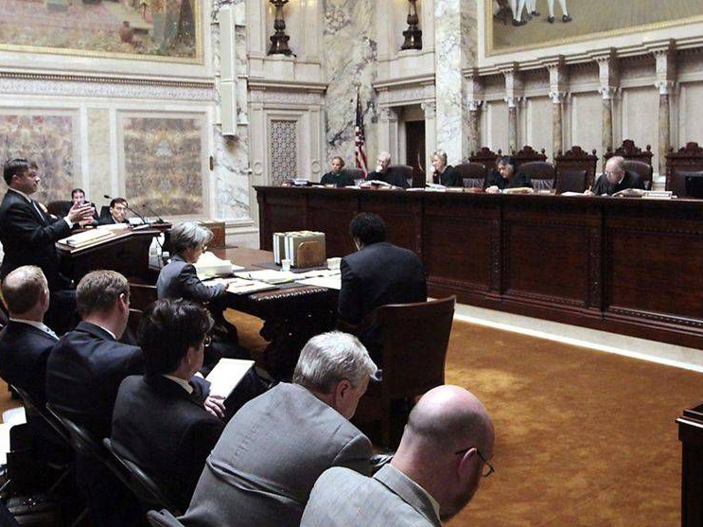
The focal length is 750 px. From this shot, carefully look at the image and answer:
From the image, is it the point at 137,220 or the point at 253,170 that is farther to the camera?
the point at 253,170

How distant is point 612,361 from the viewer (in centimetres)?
586

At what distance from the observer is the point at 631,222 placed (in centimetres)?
609

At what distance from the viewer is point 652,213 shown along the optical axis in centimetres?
594

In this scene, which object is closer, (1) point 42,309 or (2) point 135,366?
(2) point 135,366

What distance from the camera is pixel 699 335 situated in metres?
5.68

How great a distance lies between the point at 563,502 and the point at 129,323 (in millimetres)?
2597

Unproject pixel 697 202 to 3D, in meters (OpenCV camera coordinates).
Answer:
(2.53, -0.45, 5.57)

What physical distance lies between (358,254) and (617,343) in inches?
115

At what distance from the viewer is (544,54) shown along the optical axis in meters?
11.2

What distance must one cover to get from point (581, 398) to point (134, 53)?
30.5 feet

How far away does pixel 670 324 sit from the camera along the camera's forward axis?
5879 mm

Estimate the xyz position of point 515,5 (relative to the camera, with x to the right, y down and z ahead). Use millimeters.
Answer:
(2524, -3994, 11563)

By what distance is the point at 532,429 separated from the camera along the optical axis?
4.48 meters

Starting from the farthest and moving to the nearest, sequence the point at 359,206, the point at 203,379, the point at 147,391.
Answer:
the point at 359,206, the point at 203,379, the point at 147,391

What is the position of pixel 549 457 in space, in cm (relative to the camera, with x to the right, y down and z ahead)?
(104, 102, 407)

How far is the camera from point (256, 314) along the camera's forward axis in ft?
15.9

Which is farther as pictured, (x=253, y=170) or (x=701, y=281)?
(x=253, y=170)

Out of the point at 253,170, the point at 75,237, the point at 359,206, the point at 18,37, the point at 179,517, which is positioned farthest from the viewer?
the point at 253,170

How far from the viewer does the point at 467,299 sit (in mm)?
7467

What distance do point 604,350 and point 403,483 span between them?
504 cm

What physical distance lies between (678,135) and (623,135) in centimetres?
77

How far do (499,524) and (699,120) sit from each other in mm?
8149
